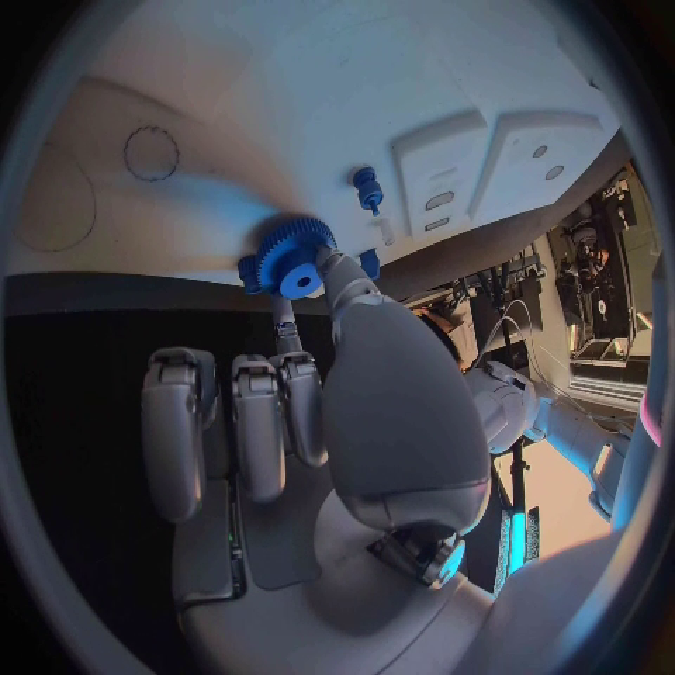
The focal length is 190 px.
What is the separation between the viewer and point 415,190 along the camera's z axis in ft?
0.329

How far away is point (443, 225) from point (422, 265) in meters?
0.143

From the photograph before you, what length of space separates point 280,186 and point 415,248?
185 mm

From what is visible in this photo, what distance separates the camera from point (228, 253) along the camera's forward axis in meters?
0.121

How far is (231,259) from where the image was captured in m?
0.129

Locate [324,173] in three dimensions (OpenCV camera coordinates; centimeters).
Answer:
(-0.4, -6.9, 8.5)

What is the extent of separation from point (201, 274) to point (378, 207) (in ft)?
0.482

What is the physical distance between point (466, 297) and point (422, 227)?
49.92 inches

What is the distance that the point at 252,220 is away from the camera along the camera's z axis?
0.101 meters

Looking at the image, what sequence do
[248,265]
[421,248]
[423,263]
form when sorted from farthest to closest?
[423,263]
[421,248]
[248,265]

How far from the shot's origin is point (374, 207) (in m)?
0.093

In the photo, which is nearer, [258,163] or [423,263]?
[258,163]

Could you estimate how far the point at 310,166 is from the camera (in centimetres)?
7.9

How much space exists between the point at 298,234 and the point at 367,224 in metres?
0.063

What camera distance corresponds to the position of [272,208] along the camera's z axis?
0.098 metres

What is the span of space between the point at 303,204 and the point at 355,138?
46 mm

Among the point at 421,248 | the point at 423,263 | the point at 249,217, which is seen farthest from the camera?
the point at 423,263

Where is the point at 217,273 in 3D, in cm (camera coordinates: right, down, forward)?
(-9.7, -4.3, 13.9)

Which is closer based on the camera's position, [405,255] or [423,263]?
[405,255]

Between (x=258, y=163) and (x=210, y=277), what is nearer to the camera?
(x=258, y=163)

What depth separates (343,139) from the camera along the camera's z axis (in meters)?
0.069

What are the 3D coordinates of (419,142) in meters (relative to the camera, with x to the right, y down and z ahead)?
(0.043, -0.077, 0.068)

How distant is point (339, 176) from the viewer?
9.0 centimetres
